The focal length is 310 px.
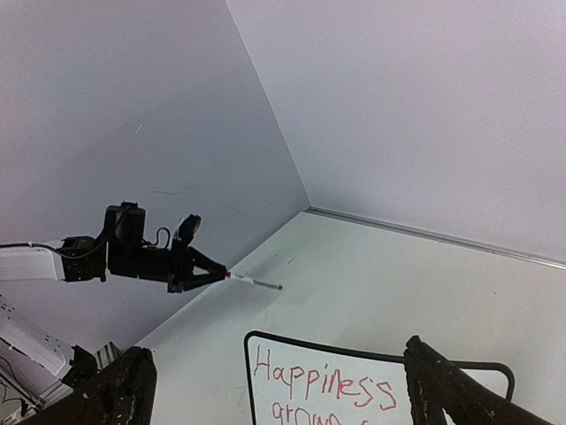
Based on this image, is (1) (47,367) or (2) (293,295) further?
(2) (293,295)

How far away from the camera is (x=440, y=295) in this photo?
1.616ft

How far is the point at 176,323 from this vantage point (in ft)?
2.358

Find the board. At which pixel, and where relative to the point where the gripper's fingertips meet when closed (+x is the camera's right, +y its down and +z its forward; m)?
(371, 365), offset (0.086, 0.090, 0.157)

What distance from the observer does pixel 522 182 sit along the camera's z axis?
1.389 feet

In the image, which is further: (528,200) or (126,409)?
(528,200)

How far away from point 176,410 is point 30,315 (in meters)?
0.430

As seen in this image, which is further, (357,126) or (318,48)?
(357,126)

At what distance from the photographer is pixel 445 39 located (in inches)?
15.61

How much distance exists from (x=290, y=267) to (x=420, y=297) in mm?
334

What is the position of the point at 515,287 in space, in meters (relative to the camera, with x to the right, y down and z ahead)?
(0.426, 0.132, 0.419)

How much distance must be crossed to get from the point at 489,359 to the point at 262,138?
30.56 inches

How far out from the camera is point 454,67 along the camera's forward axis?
1.365ft

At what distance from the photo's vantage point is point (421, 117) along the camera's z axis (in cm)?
52.8

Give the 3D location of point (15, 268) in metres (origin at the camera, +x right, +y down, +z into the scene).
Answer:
(-0.408, 0.086, 0.348)

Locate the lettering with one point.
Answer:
(323, 383)

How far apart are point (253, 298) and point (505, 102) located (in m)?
0.659

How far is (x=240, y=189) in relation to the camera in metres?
0.859

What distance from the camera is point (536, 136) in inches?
14.24
